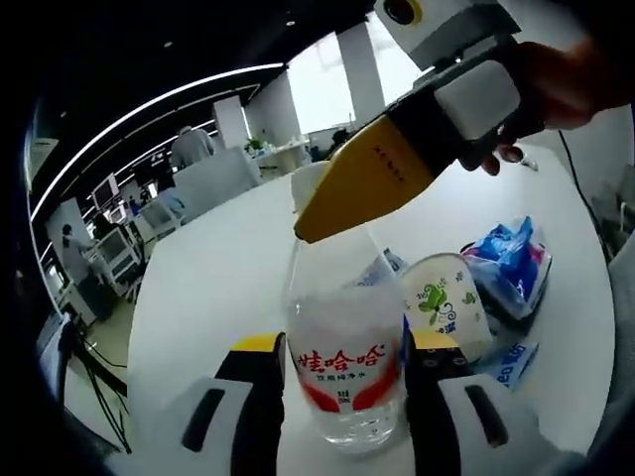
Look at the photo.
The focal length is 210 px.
Question: What depth would a depth sensor at the camera report for point (282,120)? A rough figure will do.
Answer: 4.2m.

Question: point (356,123) vs point (341,329), which is further away
Answer: Point (356,123).

Question: Distance of point (249,73) from the lens? A rough figure will do.
Answer: 3.2m.

Question: In this picture, how far from the camera is point (251,99)? A rough figure will do.
Answer: 4.8m.

Question: Measure how far point (251,99) and point (271,323) are from each other. A rough figure will do.
Answer: 6.7m.

Question: Which is at a greater distance from the camera, point (219,92) or point (271,323)?
Answer: Point (219,92).

